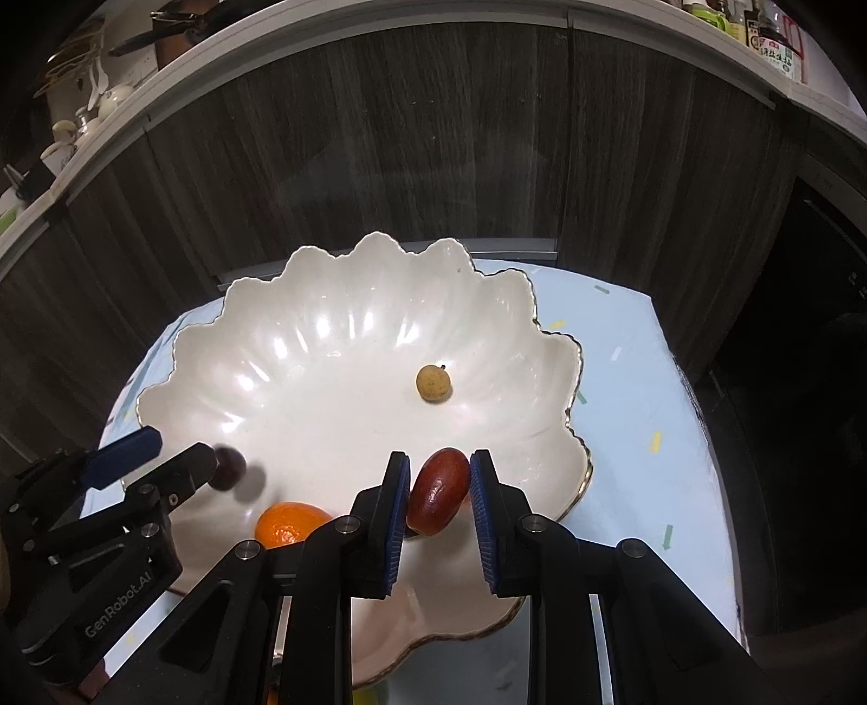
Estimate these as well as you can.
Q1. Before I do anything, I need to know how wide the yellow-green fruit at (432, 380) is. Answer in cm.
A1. 2.2

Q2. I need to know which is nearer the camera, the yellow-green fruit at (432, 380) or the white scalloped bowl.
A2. yellow-green fruit

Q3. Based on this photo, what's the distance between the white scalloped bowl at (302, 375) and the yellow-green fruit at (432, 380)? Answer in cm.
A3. 11.0

